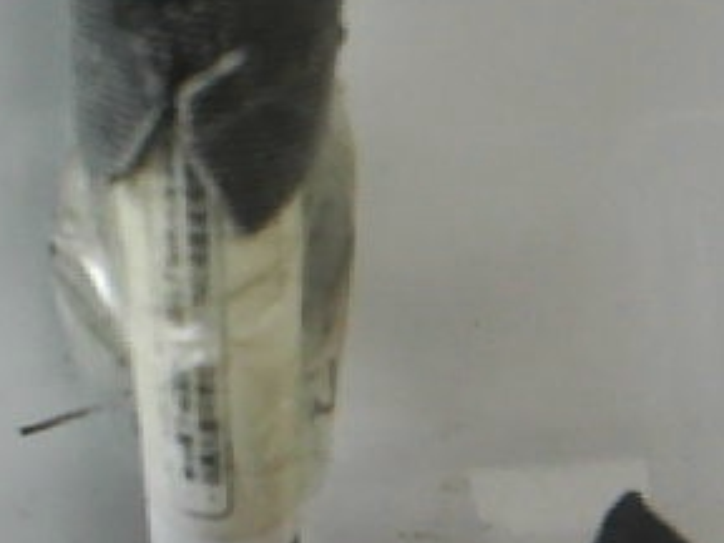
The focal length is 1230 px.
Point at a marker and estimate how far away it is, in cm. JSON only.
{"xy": [204, 219], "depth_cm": 9.9}
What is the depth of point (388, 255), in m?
0.13
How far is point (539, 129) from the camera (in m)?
0.13
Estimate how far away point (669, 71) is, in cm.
12.4
